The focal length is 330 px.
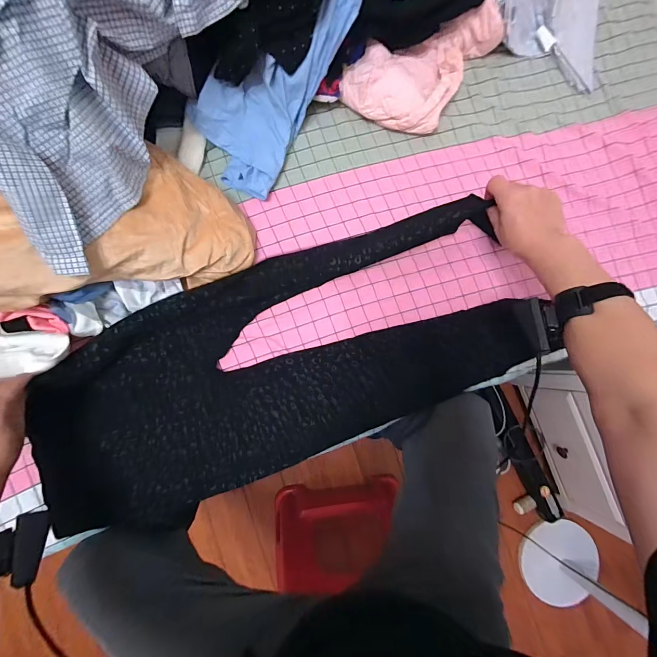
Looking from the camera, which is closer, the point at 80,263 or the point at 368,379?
the point at 80,263

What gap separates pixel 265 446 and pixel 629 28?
3.555ft

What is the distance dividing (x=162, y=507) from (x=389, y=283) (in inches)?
20.55

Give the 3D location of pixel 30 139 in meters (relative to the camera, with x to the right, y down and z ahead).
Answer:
(-0.332, -0.211, 0.368)

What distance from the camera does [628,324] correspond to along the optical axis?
33.5 cm

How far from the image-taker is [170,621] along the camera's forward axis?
506 mm

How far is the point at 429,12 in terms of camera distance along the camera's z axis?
1.778 feet

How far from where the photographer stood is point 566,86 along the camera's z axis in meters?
0.659

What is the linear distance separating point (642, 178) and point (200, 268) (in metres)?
0.829

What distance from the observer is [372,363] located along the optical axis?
1.851 feet

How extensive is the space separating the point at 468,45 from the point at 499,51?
0.083 m

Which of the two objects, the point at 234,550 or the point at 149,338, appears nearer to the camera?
the point at 149,338

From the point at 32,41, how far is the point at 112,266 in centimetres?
23.8

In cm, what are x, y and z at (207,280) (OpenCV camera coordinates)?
(-20.1, -8.0, 54.7)

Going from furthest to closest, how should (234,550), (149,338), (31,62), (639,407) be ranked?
(234,550), (149,338), (31,62), (639,407)

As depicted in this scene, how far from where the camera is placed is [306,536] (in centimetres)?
82.2

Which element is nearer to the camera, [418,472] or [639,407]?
[639,407]

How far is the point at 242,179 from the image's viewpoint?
22.55 inches

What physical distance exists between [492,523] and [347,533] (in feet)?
2.049

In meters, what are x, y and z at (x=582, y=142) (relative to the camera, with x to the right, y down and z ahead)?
(0.490, -0.359, 0.635)

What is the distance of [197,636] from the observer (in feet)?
1.678

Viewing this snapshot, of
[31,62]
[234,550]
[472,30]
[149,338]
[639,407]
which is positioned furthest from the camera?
[234,550]

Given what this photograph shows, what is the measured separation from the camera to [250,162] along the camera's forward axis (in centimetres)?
60.4
